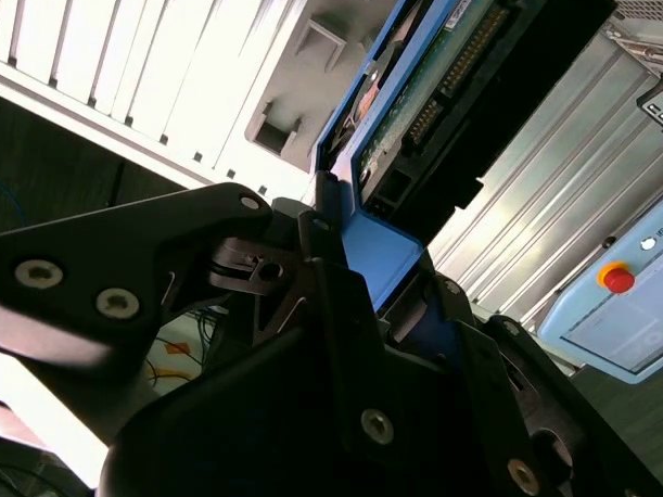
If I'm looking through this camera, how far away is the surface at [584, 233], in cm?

51.9

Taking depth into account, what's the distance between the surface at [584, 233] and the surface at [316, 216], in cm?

50.8

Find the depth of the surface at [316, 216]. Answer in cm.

11.8

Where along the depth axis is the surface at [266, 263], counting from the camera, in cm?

11.2

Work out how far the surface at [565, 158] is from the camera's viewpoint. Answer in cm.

47.1

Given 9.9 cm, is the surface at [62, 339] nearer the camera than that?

Yes

